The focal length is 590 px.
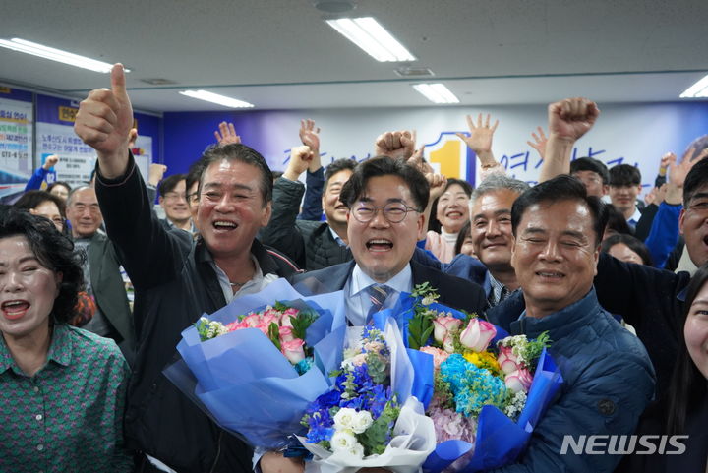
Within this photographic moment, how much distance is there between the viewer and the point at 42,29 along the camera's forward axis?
497 cm

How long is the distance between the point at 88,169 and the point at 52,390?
26.2 feet

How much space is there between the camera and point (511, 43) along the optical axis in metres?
5.16

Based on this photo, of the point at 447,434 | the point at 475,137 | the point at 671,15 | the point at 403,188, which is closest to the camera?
the point at 447,434

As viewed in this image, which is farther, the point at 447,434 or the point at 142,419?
the point at 142,419

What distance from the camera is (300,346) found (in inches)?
51.0

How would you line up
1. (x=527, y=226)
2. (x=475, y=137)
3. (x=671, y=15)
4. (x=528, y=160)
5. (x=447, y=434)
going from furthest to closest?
(x=528, y=160)
(x=671, y=15)
(x=475, y=137)
(x=527, y=226)
(x=447, y=434)

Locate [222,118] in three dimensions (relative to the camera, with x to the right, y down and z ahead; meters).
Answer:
(-2.21, -1.99, 9.93)

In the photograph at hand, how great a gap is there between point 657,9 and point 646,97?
3983 millimetres

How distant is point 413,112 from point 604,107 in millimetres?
2721

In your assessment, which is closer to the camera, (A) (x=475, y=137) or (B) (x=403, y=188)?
(B) (x=403, y=188)

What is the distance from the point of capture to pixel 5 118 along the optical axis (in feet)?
24.1

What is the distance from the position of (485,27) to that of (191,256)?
3.71 meters

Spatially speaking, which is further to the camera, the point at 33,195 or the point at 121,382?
the point at 33,195

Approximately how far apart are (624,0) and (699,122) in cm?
491

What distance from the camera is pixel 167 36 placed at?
5098 millimetres

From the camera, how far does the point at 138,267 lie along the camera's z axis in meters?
1.58

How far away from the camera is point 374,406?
1128 millimetres

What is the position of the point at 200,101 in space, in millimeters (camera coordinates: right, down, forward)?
(-2310, -2022, 8859)

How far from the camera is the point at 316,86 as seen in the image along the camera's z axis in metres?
7.39

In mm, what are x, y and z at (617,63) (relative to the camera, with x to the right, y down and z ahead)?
(2608, -1716, 5852)

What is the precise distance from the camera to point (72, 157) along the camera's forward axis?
8500 millimetres

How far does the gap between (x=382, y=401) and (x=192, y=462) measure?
632mm
